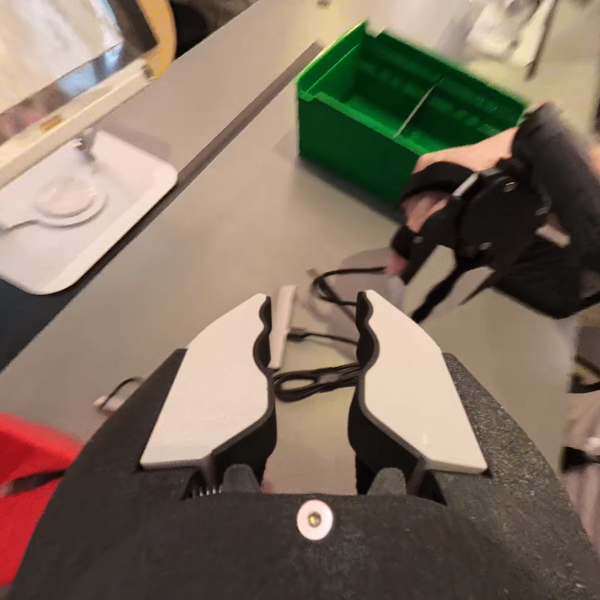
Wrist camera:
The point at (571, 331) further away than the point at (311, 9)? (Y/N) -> N.
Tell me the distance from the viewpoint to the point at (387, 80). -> ~496 millimeters.
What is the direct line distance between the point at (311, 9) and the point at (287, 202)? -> ~533 millimeters.
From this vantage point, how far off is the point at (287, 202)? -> ~430 millimeters.
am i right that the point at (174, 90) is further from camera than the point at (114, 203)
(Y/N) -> Y.
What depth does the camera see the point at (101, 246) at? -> ~368 millimeters.
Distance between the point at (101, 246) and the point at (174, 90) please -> ~307 millimeters.
